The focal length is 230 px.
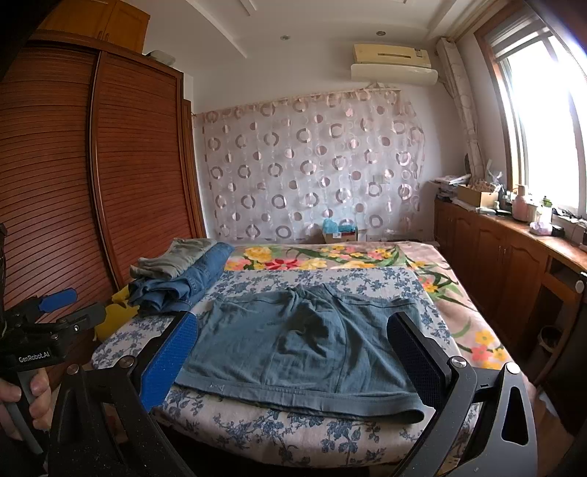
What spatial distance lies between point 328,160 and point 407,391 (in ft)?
6.760

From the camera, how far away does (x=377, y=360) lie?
26.1 cm

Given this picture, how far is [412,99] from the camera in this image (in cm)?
159.1

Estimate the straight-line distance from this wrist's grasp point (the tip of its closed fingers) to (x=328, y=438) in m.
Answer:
0.166

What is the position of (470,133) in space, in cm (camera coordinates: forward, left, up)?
(130.0, -154.1, 103.1)

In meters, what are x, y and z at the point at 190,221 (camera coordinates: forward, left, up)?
(1.392, 0.661, 0.209)

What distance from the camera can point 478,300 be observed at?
1.167 metres

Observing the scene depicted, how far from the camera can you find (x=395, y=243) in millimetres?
1460

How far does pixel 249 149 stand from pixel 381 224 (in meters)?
1.475

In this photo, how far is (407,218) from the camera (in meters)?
1.953

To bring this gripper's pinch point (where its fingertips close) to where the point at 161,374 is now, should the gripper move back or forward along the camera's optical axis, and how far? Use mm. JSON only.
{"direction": "back", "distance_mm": 61}

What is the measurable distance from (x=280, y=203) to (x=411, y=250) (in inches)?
52.21

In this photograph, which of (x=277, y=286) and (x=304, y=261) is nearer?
(x=277, y=286)

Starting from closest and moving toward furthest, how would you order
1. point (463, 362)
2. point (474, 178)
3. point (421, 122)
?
point (463, 362) → point (474, 178) → point (421, 122)

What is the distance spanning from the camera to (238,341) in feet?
1.123

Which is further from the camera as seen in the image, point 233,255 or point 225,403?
point 233,255

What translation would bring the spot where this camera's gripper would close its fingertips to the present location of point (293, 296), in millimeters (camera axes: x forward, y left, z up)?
(309, -4, -48)

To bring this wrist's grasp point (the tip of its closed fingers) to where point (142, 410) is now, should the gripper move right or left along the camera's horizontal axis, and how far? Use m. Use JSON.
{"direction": "left", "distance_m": 0.042}

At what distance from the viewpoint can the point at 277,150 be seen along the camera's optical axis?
6.666ft

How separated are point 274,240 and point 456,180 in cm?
185.4

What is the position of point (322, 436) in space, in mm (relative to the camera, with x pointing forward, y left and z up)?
(179, -33, -191)

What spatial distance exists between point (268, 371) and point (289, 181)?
2018 millimetres

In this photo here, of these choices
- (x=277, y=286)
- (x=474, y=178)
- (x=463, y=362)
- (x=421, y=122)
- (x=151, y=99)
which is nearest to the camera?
(x=463, y=362)

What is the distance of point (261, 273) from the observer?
1.950ft

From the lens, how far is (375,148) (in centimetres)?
184.0

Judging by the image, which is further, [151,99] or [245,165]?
[245,165]

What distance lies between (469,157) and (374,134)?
0.930 metres
